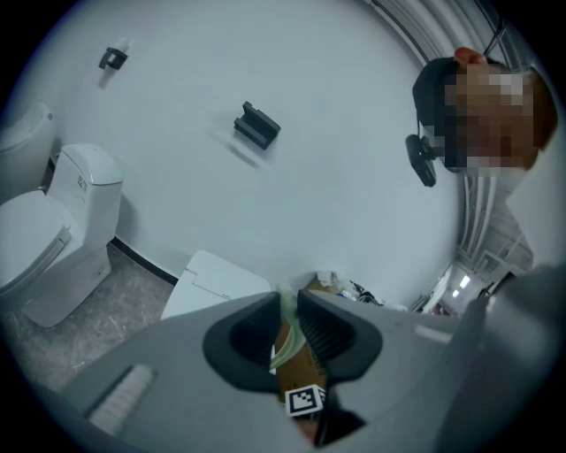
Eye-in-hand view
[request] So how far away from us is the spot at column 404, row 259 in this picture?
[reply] ~105.7 centimetres
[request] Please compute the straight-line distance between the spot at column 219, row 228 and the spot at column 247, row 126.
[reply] ~49.1 centimetres
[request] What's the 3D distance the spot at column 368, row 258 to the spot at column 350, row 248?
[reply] ~23.7 centimetres
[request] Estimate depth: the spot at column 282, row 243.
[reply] ~74.2 centimetres
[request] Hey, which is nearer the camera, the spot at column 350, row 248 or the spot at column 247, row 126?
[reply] the spot at column 247, row 126
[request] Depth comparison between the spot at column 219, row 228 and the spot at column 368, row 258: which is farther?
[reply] the spot at column 368, row 258
